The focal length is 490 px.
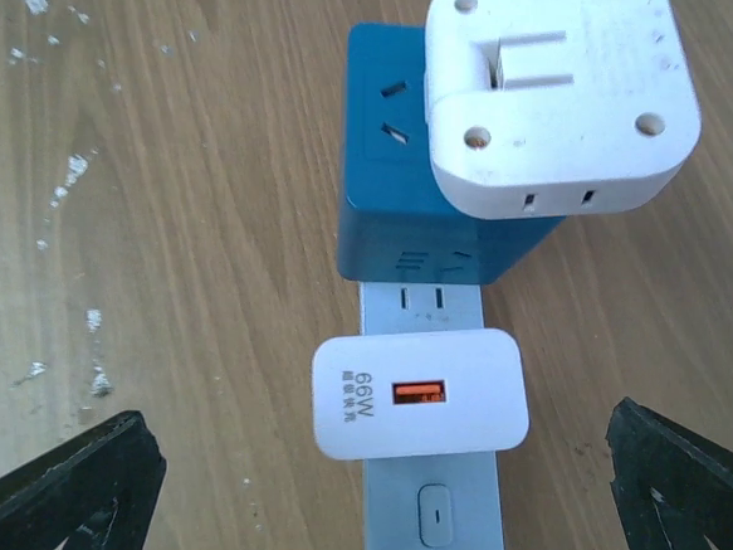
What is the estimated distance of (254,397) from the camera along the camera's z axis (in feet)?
0.616

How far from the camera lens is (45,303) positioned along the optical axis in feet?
0.632

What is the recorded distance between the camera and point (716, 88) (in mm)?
247

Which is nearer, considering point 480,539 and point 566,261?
point 480,539

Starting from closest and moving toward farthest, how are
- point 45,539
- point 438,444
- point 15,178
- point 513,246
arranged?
point 45,539 < point 438,444 < point 513,246 < point 15,178

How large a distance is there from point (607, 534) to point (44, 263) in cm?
24.2

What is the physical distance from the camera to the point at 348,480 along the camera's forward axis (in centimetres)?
18.1

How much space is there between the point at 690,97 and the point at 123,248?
19.7 cm

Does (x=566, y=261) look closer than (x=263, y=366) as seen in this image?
No

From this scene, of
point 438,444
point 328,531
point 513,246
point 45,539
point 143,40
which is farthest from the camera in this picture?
point 143,40

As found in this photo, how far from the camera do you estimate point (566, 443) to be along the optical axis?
0.191m

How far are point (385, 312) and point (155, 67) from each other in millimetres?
162

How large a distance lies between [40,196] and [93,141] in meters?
0.032

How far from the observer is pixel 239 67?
0.230 metres

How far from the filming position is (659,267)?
21.5cm

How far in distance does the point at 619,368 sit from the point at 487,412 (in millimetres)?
116

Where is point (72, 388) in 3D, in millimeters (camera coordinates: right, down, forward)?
(-109, 42, 184)

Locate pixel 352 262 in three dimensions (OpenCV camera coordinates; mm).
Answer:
(-4, -4, 153)

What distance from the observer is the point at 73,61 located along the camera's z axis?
225 mm

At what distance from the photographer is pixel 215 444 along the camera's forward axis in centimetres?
18.2

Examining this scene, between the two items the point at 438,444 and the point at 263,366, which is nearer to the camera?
the point at 438,444

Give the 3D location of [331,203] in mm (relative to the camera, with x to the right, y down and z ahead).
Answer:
(-15, -31, 213)

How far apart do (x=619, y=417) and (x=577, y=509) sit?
0.118m
